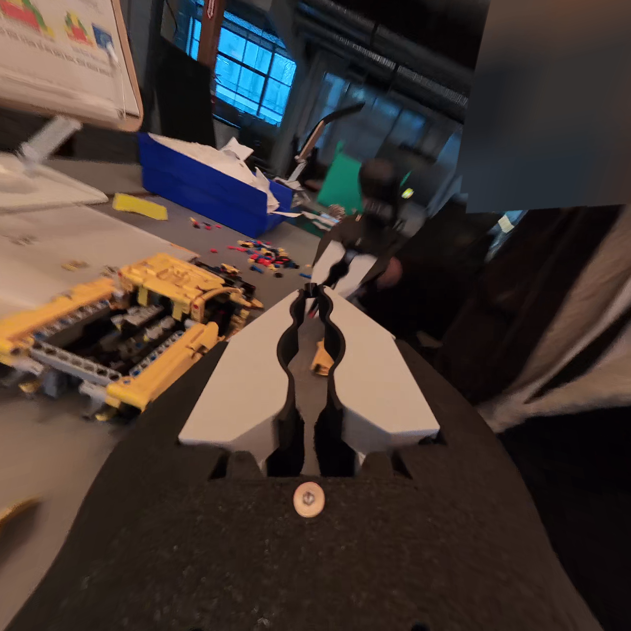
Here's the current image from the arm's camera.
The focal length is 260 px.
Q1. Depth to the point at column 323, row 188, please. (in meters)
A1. It's 1.428 m away.

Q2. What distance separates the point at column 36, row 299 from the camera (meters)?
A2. 0.208 m.

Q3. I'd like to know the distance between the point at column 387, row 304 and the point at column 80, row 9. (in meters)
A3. Best guess: 0.569 m.

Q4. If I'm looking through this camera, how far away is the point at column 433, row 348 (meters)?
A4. About 0.426 m.

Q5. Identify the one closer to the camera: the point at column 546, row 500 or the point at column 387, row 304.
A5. It's the point at column 546, row 500.

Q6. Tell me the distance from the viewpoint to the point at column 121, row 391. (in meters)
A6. The camera is 0.154 m from the point at column 121, row 391.

